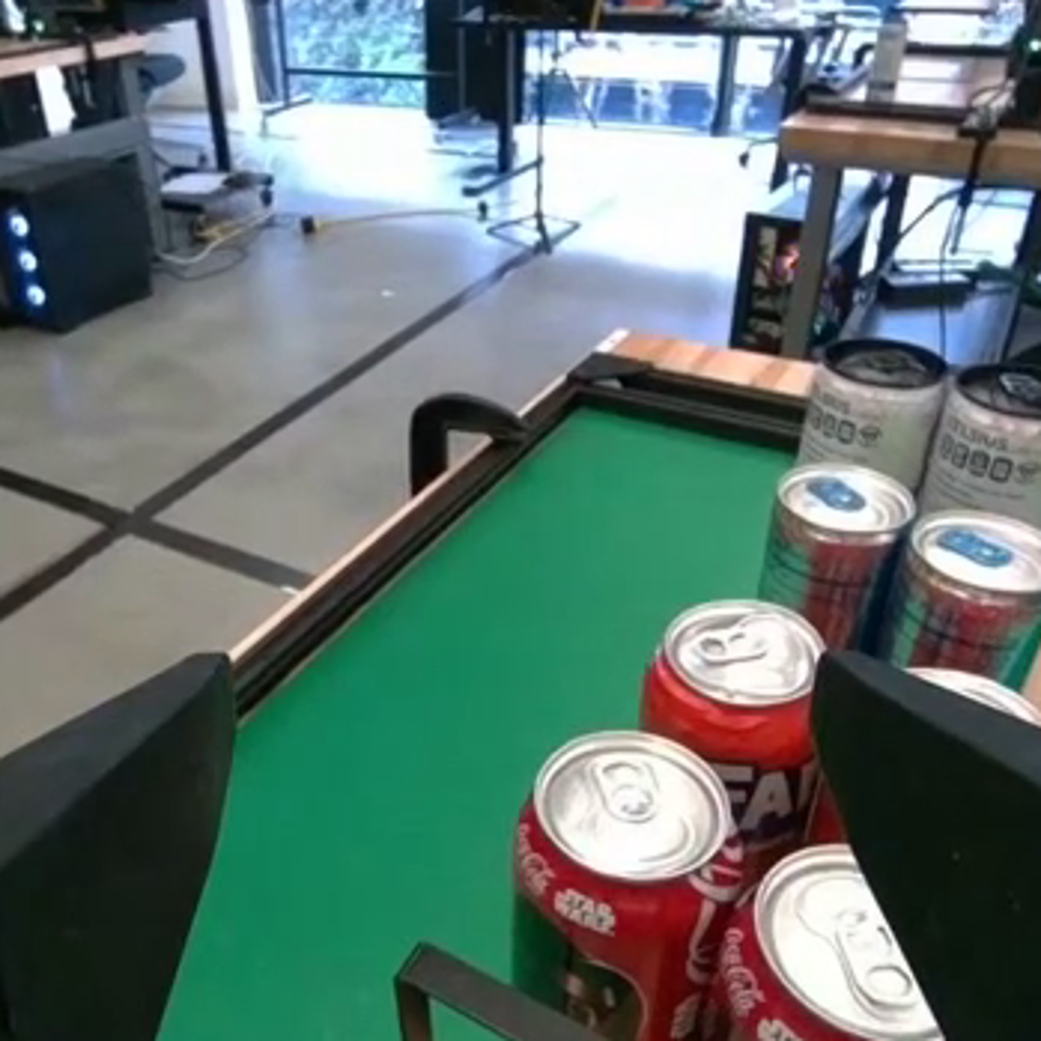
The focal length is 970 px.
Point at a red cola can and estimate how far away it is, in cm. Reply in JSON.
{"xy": [624, 830], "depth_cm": 26.7}
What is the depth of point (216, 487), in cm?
257.8
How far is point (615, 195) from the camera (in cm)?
472.2
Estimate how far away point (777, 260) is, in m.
2.572
